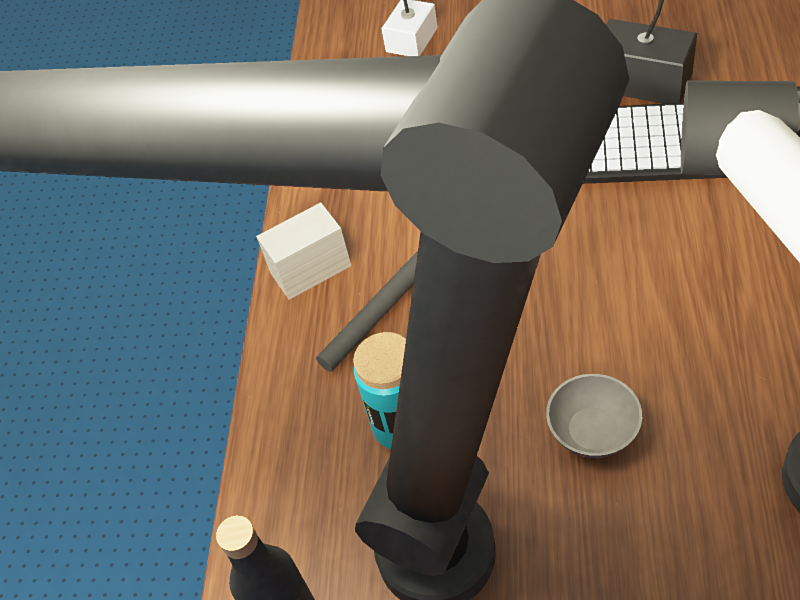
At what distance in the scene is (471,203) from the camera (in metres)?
0.476

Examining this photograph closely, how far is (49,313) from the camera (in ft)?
7.377

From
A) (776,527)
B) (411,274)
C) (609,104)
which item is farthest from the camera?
(411,274)

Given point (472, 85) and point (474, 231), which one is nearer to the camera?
point (472, 85)

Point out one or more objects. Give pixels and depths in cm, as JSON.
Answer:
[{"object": "bowl", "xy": [594, 415], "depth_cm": 109.5}]

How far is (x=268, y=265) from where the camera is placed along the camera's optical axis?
1264mm

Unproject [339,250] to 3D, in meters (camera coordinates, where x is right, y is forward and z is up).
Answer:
(-0.074, 1.243, 0.061)

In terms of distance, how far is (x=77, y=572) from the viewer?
1.860m

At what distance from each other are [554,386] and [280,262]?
1.151 feet

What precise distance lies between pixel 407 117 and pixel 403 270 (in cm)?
76.0

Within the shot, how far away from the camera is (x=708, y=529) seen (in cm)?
100.5

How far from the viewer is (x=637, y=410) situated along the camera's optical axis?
106.1cm

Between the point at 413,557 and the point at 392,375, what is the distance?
18.1 centimetres

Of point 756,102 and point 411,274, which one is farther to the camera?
point 411,274

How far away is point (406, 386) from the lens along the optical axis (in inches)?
27.84

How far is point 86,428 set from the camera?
204.9cm

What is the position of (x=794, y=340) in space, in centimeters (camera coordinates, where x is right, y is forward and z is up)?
(43.6, 112.1, -4.5)

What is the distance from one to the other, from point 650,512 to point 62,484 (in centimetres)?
132.6
